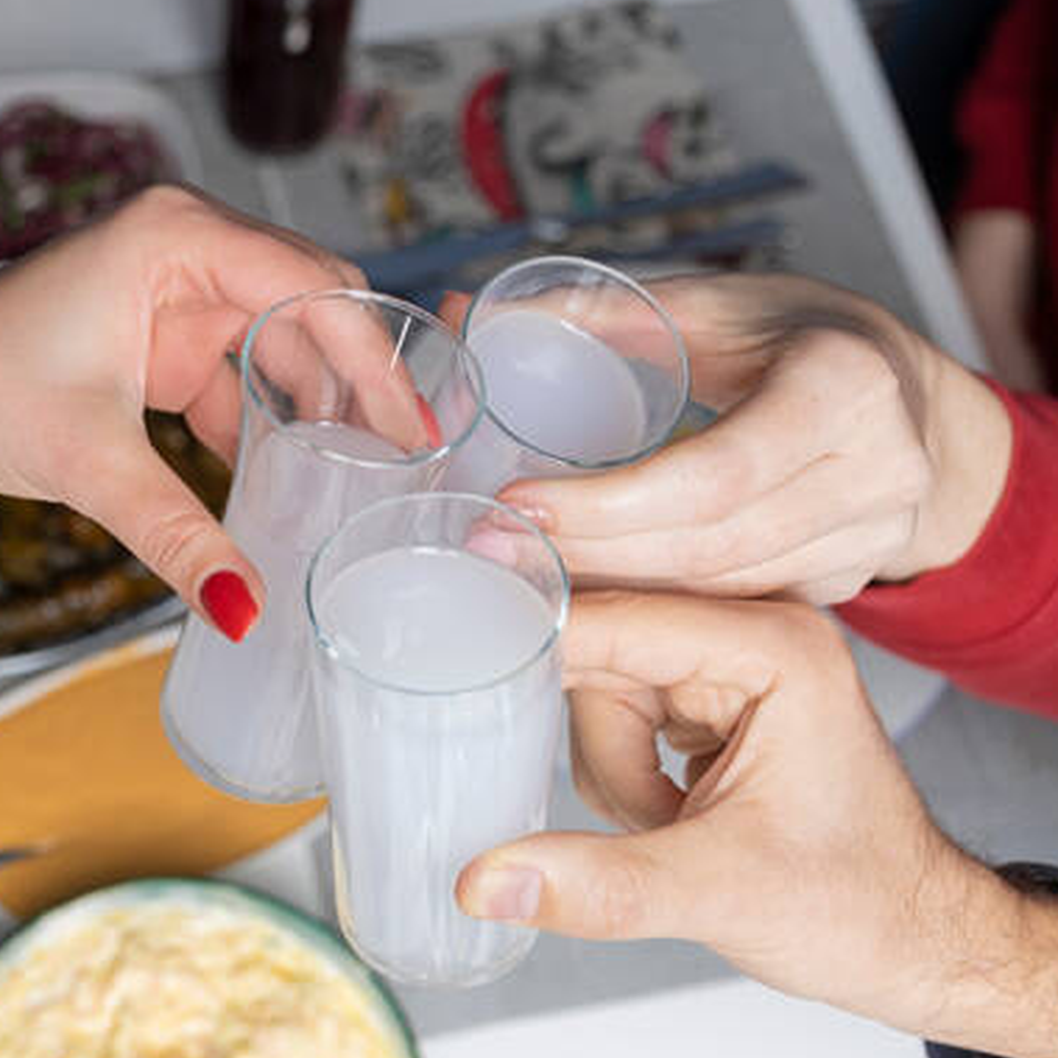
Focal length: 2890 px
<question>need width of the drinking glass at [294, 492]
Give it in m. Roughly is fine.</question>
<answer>0.06</answer>
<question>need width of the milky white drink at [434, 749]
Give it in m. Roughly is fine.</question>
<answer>0.06</answer>
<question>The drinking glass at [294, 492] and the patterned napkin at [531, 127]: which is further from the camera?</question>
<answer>patterned napkin</answer>
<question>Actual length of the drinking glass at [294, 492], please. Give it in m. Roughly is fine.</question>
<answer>0.14</answer>
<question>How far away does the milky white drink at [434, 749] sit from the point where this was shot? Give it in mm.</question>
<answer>744</answer>
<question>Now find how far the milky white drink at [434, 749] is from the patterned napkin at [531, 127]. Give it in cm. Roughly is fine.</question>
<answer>45</answer>
